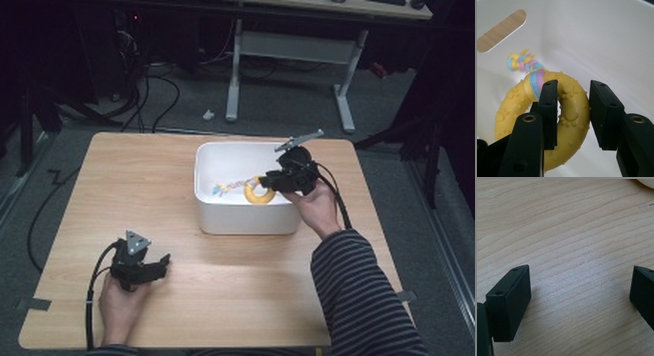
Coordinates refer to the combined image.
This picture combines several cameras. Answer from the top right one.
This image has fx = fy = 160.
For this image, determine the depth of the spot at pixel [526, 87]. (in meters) 0.111 meters.
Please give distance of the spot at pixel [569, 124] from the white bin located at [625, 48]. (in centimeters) 15.0 centimeters.
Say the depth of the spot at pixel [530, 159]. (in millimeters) 51 millimeters.
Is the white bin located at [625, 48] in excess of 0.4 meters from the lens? No.
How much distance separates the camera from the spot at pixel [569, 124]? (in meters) 0.093 meters.
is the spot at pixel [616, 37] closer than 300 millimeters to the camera Yes.
